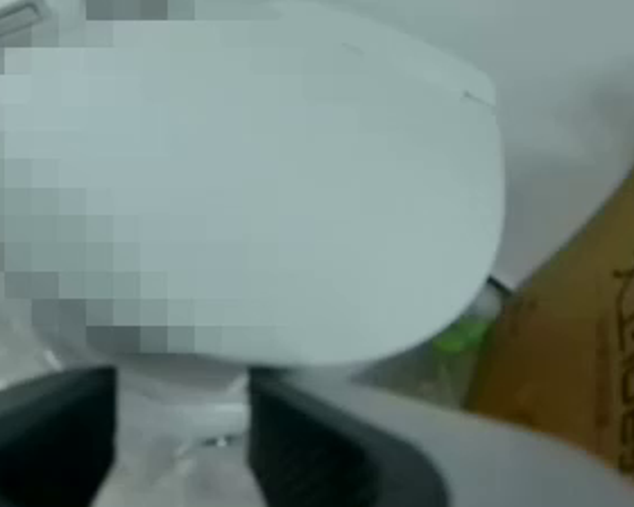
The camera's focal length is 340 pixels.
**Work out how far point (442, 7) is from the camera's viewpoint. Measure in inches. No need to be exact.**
Around 24 in

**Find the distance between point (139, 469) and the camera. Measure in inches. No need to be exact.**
Around 18 in

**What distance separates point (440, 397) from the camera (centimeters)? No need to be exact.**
Around 76 cm

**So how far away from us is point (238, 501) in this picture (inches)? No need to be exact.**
Around 20 in

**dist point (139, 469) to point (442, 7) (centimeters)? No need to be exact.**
Around 99 cm

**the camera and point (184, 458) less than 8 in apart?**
No

